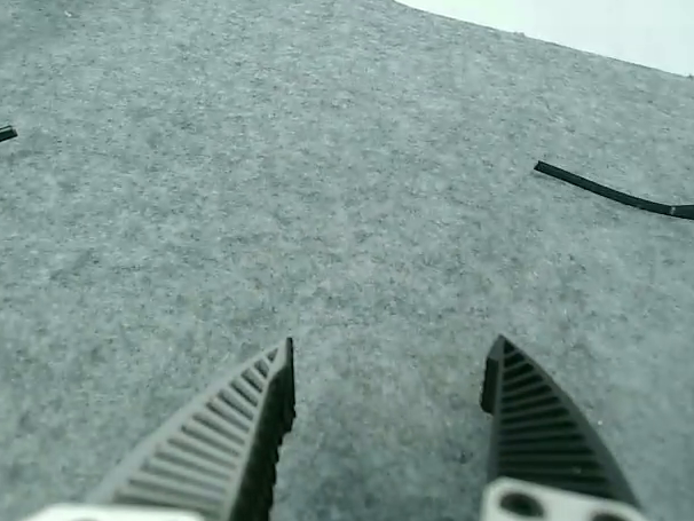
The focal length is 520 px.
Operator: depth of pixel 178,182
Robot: 21.0 cm.
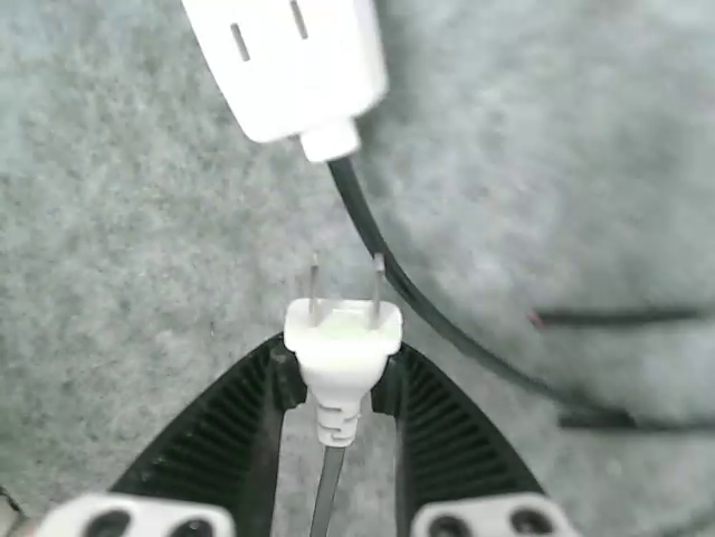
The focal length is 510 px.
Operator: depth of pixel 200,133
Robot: 12.8 cm.
